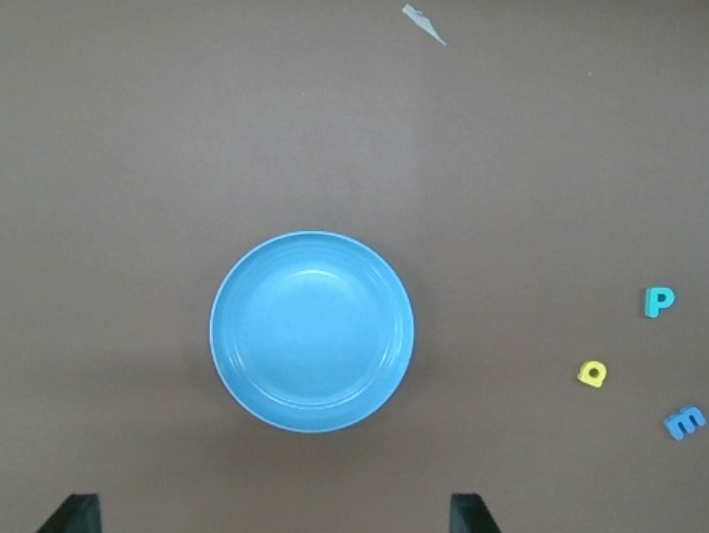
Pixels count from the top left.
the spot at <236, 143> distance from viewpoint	57.9 centimeters
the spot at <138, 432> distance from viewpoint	58.4 centimeters
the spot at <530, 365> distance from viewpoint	61.8 centimeters
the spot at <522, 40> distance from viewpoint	59.9 centimeters
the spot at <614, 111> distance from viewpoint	61.2 centimeters
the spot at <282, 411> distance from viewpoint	58.0 centimeters
